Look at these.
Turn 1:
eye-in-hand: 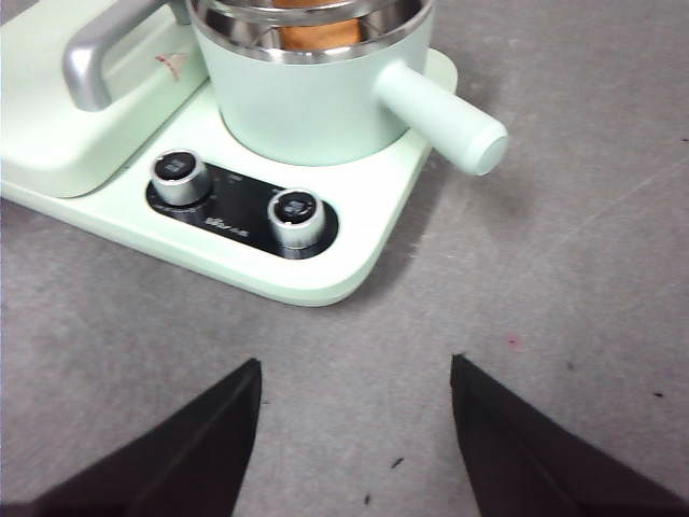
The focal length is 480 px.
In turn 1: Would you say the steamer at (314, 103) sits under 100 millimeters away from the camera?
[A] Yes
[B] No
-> [B] No
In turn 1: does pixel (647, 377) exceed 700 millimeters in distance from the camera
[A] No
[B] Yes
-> [A] No
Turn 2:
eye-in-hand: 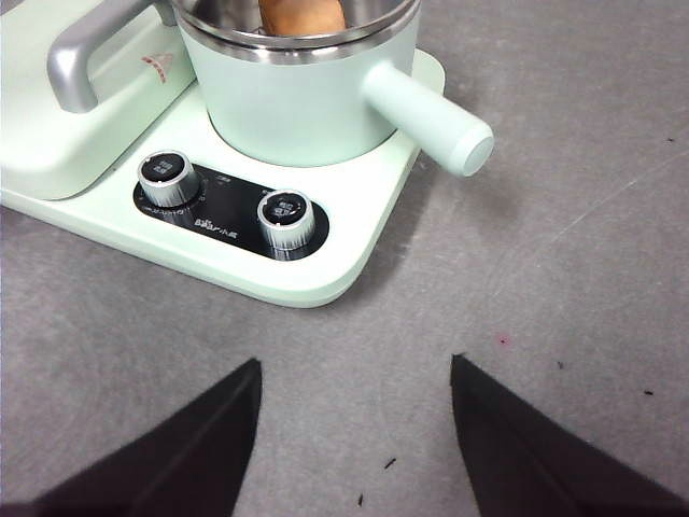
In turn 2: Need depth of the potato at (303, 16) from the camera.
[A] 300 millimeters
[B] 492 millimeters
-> [A] 300 millimeters
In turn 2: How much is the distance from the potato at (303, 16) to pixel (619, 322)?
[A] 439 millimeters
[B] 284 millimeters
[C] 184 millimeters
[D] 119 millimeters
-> [B] 284 millimeters
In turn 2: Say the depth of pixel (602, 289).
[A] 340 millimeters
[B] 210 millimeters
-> [A] 340 millimeters
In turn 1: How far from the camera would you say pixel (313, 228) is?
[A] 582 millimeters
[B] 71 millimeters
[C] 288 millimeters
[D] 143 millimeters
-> [C] 288 millimeters
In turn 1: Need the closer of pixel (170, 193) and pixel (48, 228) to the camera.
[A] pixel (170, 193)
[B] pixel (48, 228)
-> [A] pixel (170, 193)
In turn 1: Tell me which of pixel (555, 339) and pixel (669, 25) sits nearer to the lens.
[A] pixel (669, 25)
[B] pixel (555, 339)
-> [B] pixel (555, 339)
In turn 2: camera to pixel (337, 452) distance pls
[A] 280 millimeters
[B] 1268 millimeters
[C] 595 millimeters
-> [A] 280 millimeters
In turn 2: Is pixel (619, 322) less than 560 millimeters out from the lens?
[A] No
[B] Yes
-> [B] Yes
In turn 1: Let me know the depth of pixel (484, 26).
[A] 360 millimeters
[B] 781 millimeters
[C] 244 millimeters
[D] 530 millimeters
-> [D] 530 millimeters
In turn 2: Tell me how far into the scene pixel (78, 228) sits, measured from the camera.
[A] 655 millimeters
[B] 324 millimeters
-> [B] 324 millimeters
